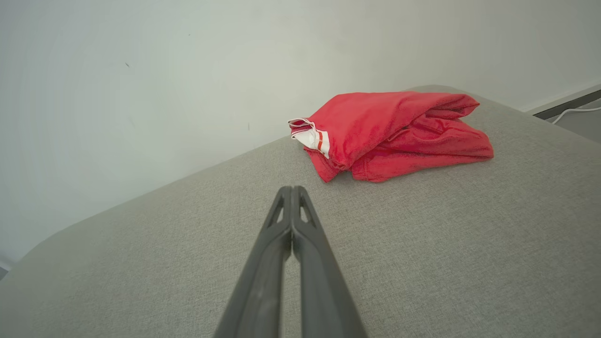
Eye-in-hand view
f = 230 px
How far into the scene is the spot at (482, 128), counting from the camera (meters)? The range from the camera to the spot at (482, 128) is 0.295 m.
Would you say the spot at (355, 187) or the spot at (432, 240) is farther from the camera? For the spot at (355, 187) versus the spot at (432, 240), the deeper object is the spot at (355, 187).
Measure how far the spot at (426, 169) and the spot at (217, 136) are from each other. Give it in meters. The spot at (426, 169) and the spot at (217, 136) sit about 0.503 m from each other.
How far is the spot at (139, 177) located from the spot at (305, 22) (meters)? The actual distance between the spot at (139, 177) and the spot at (305, 22) is close to 0.589 m.
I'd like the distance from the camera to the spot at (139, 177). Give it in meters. From the viewpoint of this photo, the spot at (139, 177) is 0.640 m away.
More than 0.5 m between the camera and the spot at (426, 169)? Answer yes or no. No.
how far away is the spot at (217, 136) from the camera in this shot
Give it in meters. The spot at (217, 136) has a depth from the camera of 0.605 m.
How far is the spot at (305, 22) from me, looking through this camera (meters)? From where the picture was taken, the spot at (305, 22) is about 0.498 m away.
